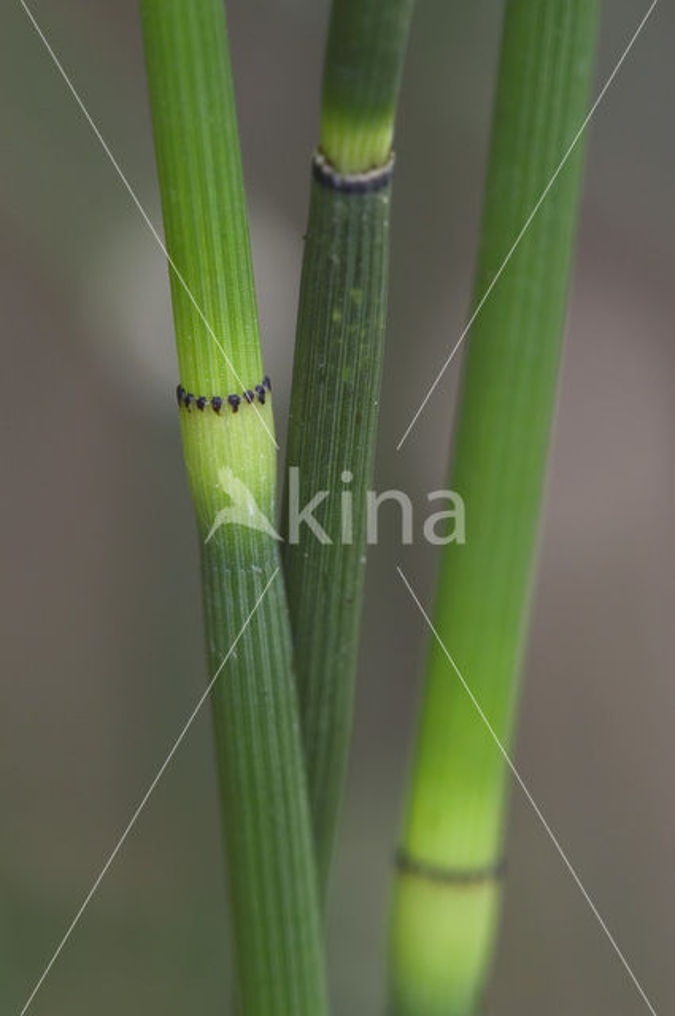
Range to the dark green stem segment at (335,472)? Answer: 15.0 cm
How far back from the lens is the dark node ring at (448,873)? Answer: 16.9 cm
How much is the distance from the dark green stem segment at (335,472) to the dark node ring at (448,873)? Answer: 4.4 cm
